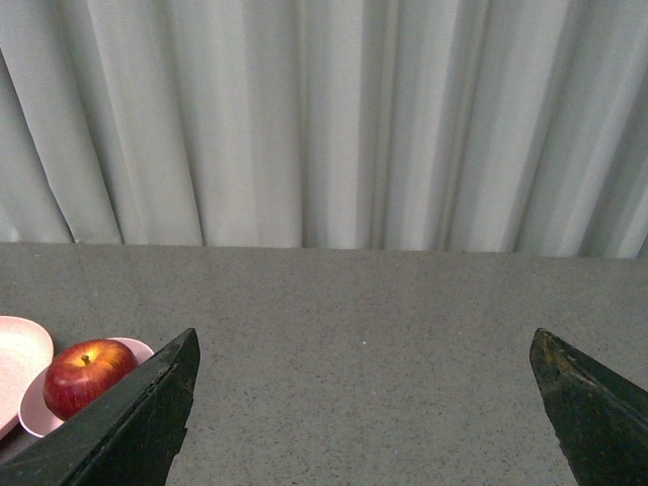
- depth of the spot at pixel (x=116, y=220): 708 millimetres
- the spot at pixel (x=466, y=195) camera distance: 702 millimetres
- depth order the spot at pixel (x=179, y=192) vs the spot at pixel (x=225, y=73) - farther: The spot at pixel (x=179, y=192)
